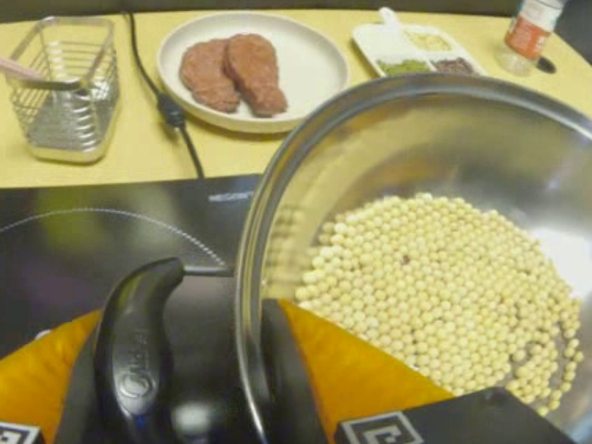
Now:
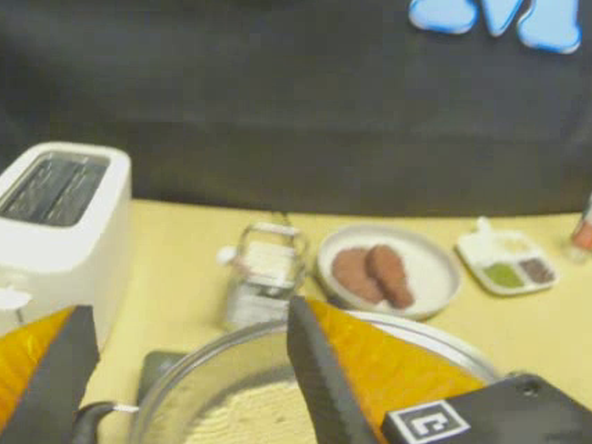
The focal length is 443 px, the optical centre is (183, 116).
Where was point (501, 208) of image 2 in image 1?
[410, 3]
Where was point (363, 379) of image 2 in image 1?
on the gripper
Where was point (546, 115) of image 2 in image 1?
out of view
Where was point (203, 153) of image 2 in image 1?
out of view
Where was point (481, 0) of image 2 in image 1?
out of view
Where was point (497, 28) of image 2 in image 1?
out of view
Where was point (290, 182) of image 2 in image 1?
out of view
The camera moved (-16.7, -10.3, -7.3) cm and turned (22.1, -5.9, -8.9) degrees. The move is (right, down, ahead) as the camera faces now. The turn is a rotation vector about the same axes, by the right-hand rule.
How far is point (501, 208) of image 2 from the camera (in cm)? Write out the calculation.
In image 1: (410, 3)
Lens distortion: too large to triangulate
Estimated depth ~ 67.7 cm
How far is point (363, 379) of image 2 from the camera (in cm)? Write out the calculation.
In image 1: it moves with the camera, so can't triangulate
Estimated depth ~ 8.7 cm
